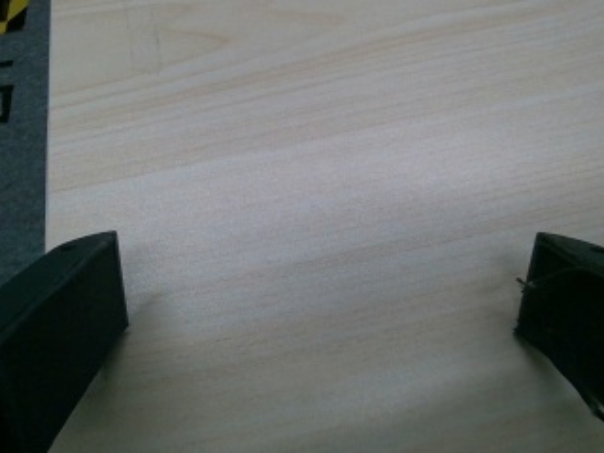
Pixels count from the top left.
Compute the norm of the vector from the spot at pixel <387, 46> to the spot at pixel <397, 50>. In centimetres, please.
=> 0.4 centimetres
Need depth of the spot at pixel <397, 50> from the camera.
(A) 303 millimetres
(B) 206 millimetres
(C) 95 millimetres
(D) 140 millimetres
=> (D)
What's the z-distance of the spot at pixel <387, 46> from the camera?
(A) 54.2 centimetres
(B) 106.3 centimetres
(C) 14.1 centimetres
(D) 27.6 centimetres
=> (C)
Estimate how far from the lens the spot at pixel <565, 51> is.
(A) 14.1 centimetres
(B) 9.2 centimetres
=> (A)
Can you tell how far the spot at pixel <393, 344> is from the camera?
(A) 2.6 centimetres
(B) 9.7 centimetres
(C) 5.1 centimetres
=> (B)
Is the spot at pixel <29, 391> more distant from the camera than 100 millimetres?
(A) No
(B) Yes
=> (A)
